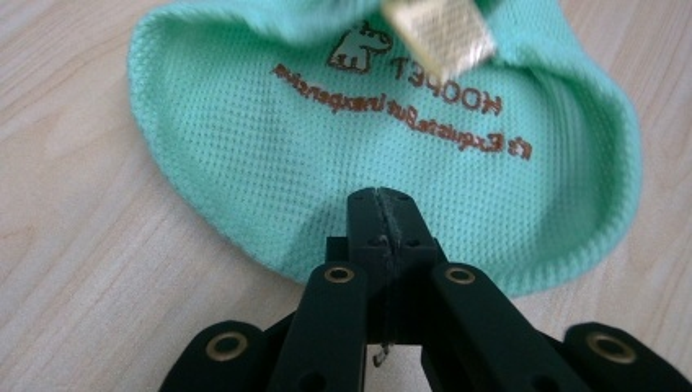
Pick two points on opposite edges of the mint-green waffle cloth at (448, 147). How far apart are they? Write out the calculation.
Real span: about 16.1 cm
Opposite edges: (149, 147), (638, 147)
Apparent span = 638 - 149 = 489 px
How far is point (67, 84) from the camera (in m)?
0.117
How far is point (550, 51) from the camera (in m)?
0.114
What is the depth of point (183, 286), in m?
0.104
